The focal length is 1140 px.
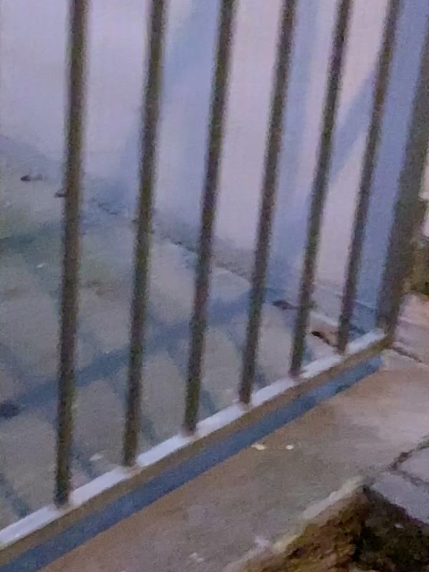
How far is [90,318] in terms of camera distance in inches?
69.7

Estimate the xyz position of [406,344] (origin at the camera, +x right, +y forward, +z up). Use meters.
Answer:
(0.34, 2.05, -0.10)

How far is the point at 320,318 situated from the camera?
201cm

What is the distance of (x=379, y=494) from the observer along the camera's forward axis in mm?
1728

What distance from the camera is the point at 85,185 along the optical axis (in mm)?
1896

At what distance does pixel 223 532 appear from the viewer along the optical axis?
1.61 metres

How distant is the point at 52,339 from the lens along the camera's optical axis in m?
1.62

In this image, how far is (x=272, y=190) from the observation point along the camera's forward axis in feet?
6.46

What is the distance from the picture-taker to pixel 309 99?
6.26 feet

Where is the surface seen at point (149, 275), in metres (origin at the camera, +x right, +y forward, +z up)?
(-0.11, 1.94, 0.02)

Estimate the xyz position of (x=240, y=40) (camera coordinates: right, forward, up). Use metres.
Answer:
(0.04, 1.95, 0.42)

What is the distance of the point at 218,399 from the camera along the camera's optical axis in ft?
6.29
